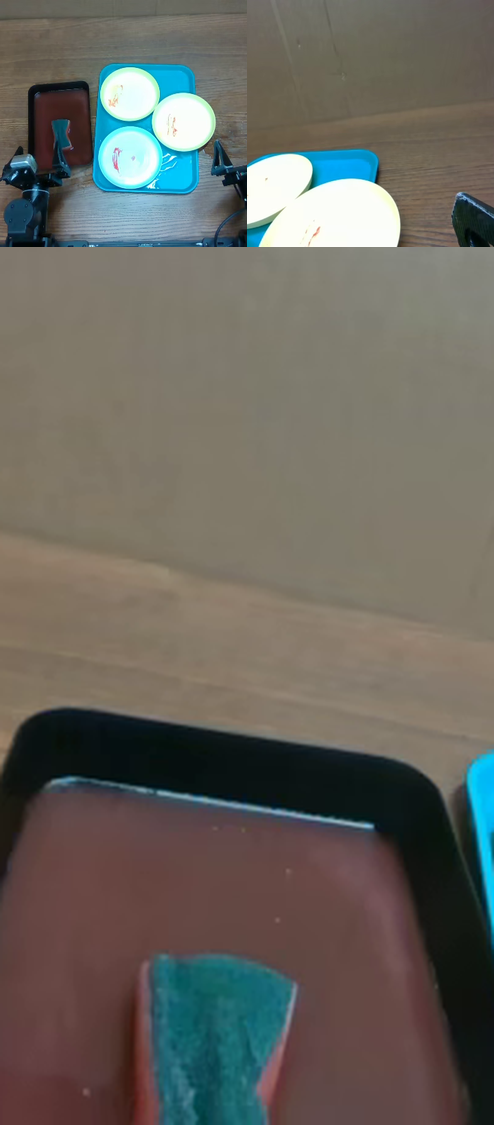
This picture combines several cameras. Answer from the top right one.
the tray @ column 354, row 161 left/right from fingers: 1.6 cm to the right.
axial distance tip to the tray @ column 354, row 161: 30.2 cm.
